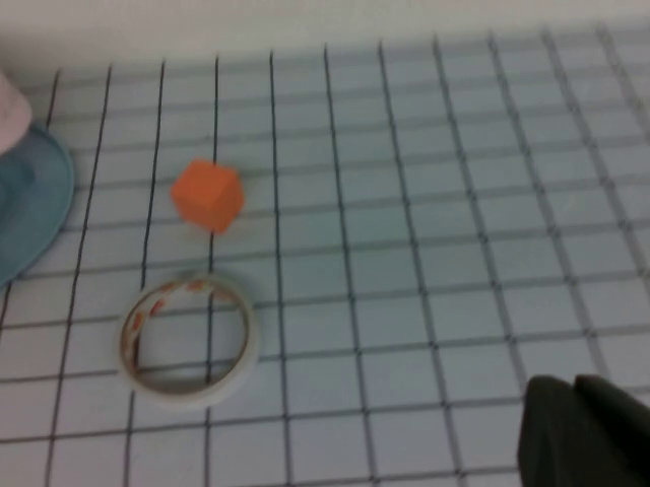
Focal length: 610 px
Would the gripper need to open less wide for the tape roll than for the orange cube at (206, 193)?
no
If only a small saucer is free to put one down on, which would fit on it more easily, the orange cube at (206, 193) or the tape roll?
the orange cube
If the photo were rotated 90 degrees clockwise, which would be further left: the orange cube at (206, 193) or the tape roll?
the tape roll
